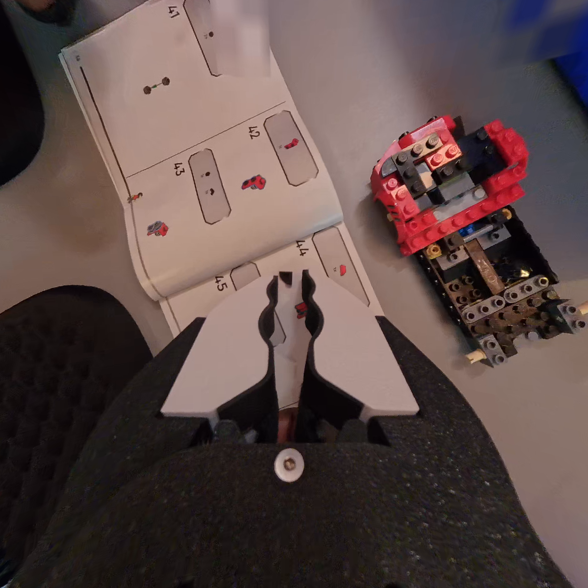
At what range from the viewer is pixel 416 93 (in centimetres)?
15.0

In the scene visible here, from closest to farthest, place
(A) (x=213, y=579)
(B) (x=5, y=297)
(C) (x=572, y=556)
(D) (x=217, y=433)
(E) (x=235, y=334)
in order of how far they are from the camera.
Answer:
(A) (x=213, y=579) < (D) (x=217, y=433) < (E) (x=235, y=334) < (C) (x=572, y=556) < (B) (x=5, y=297)

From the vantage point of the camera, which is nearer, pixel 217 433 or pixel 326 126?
pixel 217 433

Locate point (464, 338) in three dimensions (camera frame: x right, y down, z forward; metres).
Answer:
(0.100, 0.026, 0.145)

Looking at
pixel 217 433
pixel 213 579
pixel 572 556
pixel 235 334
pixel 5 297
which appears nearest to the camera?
pixel 213 579

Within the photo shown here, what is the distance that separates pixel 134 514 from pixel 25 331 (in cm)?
17.4

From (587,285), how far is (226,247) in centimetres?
20.5

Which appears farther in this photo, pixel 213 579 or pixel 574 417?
pixel 574 417

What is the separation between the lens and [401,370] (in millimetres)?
73

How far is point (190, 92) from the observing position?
6.38 inches

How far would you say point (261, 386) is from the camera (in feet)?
0.228

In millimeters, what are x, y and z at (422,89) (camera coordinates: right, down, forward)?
(78, -124, 150)

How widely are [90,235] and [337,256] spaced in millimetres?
166

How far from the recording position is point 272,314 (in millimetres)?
102

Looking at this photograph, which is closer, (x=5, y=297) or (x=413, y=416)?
(x=413, y=416)

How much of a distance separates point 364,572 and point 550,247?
7.22 inches

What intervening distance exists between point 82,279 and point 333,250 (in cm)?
16.9

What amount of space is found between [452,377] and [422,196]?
104 mm

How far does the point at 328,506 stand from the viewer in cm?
4.4

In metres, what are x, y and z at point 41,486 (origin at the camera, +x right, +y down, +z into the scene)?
(-0.148, 0.114, 0.147)

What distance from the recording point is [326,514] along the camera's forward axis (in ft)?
0.142

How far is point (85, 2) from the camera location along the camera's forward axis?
0.172 metres

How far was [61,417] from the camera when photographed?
147 mm
